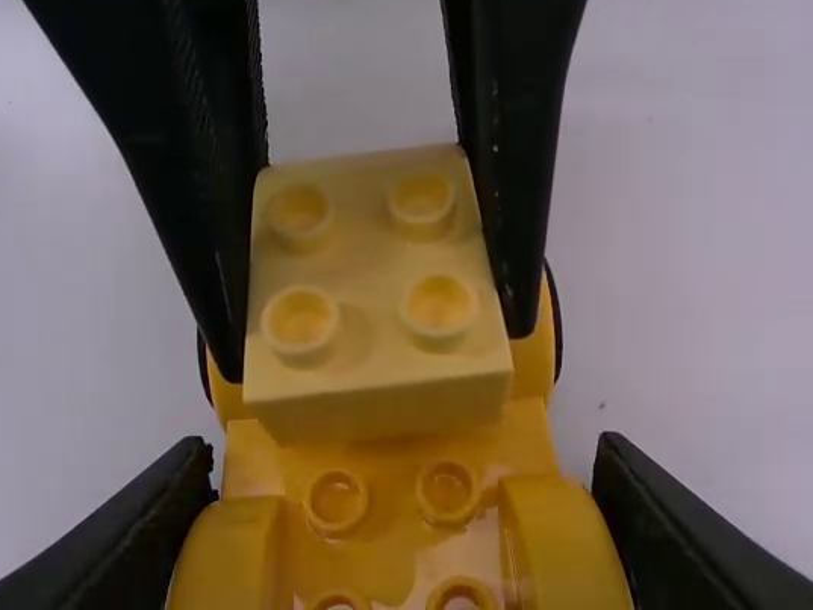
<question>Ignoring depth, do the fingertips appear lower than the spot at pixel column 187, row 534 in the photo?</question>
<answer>no</answer>
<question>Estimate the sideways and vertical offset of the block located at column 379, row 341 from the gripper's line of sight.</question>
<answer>left: 0.4 cm / up: 3.1 cm</answer>
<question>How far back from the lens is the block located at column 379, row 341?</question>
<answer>7.3 cm</answer>
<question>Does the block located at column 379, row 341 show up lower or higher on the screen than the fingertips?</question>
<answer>higher</answer>
